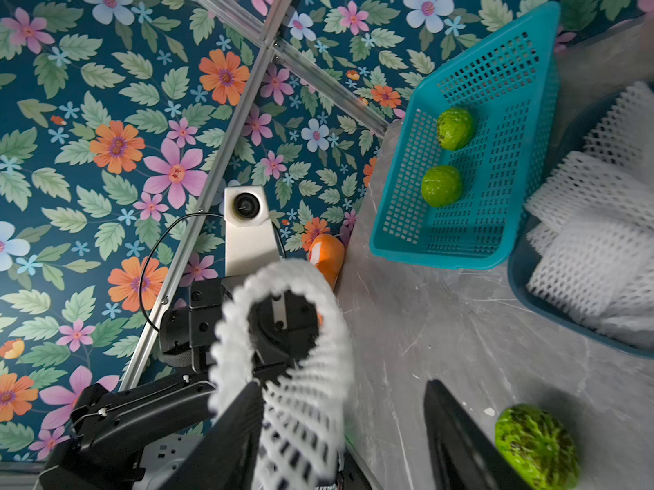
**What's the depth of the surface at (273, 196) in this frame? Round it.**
77 centimetres.

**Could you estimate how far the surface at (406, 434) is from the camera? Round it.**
45 centimetres.

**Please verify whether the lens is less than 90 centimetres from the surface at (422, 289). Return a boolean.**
True

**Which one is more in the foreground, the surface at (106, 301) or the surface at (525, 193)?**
The surface at (525, 193).

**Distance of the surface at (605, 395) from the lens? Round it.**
27 centimetres.

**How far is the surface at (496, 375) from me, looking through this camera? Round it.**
36 centimetres.

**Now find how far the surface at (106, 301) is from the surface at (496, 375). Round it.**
77 centimetres.

